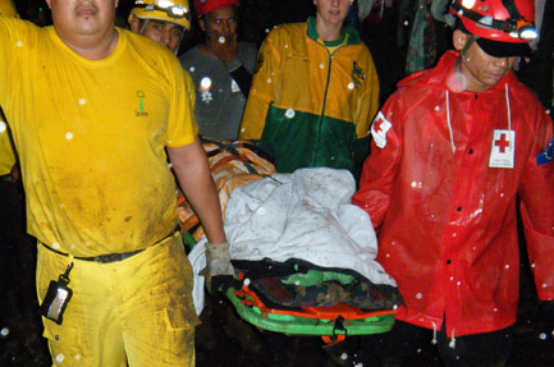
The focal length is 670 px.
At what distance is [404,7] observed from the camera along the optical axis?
8.87 meters

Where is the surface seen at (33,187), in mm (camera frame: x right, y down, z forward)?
(-1134, 18, 3095)

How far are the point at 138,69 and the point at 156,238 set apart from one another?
833 mm

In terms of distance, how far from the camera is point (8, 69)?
115 inches

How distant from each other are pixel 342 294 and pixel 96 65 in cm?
162

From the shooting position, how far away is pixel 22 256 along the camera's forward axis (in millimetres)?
5389

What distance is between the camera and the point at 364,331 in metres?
3.40

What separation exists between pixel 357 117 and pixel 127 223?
2453 millimetres

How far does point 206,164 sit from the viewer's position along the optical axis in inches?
140

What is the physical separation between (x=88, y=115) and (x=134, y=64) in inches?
14.1

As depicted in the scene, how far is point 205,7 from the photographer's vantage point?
18.3 ft

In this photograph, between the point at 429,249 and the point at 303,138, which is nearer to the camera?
the point at 429,249

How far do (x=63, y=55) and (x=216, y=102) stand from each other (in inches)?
101

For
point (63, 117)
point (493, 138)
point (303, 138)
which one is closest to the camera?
point (63, 117)

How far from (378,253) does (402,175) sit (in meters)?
0.47

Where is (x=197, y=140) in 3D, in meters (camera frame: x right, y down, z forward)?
(-0.41, -0.23, 3.48)

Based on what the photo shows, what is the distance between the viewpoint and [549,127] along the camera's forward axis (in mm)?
3688

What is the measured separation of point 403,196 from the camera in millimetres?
3727

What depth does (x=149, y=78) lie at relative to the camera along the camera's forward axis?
3.18m

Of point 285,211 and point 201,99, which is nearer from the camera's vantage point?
point 285,211

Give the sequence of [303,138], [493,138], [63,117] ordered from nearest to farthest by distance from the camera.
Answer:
1. [63,117]
2. [493,138]
3. [303,138]

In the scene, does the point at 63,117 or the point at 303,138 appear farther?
the point at 303,138

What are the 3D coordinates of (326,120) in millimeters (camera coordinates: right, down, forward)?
(369, -466, 4987)
